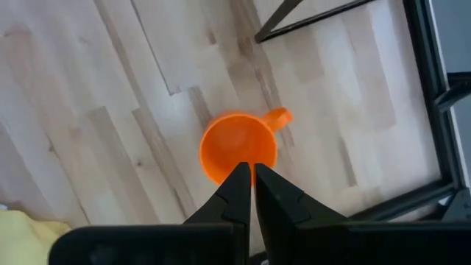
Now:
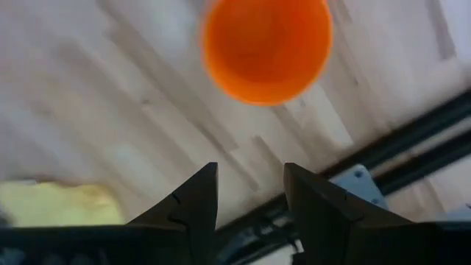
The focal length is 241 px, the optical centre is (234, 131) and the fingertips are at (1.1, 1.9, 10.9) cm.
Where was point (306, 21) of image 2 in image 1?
[264, 143]
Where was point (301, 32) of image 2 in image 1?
[260, 147]
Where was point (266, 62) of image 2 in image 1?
[236, 160]
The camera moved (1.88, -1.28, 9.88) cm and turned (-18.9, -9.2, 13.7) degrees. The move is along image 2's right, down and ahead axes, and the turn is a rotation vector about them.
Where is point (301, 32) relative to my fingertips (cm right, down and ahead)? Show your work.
In image 1: (260, 147)
Lens distortion: small, but the point shifts too little to triangulate reliably
Depth ≈ 18.9 cm
Right of the camera = (x − centre x) × depth ÷ focal length = (301 − 234) × 18.9 ÷ 241 = 5.3 cm
Down from the camera = (y − centre y) × depth ÷ focal length = (32 − 131) × 18.9 ÷ 241 = -7.8 cm
From the fingertips = (right, down, depth) − fingertips = (5.3, -7.8, 18.9) − (1.1, 1.9, 10.9) = (4.2, -9.7, 8.0) cm
Is that point where the fingertips would close? no
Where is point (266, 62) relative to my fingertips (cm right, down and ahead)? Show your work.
In image 1: (236, 160)
Lens distortion: small, but the point shifts too little to triangulate reliably
Depth ≈ 24.3 cm
Right of the camera = (x − centre x) × depth ÷ focal length = (266 − 234) × 24.3 ÷ 241 = 3.2 cm
Down from the camera = (y − centre y) × depth ÷ focal length = (62 − 131) × 24.3 ÷ 241 = -7.0 cm
From the fingertips = (right, down, depth) − fingertips = (3.2, -7.0, 24.3) − (1.1, 1.9, 10.9) = (2.1, -8.9, 13.4) cm
Is that point where the fingertips would close? no
